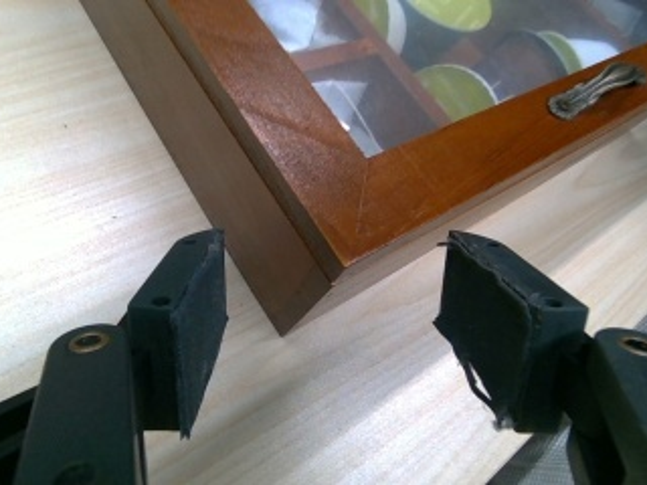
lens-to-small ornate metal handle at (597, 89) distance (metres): 0.158
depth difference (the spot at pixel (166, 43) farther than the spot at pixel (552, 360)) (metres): 0.057
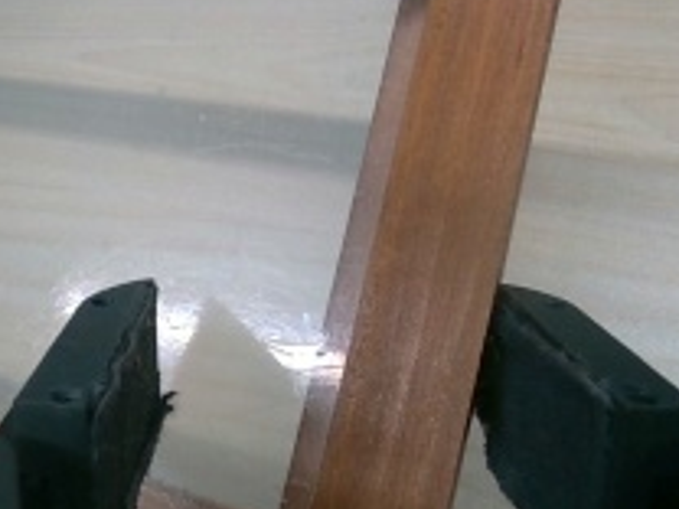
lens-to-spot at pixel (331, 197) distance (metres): 0.196
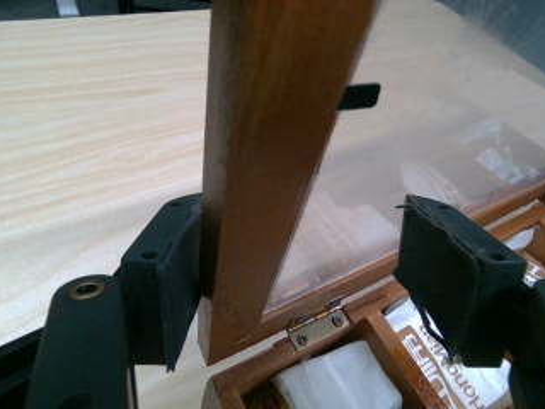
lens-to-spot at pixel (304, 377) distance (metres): 0.129
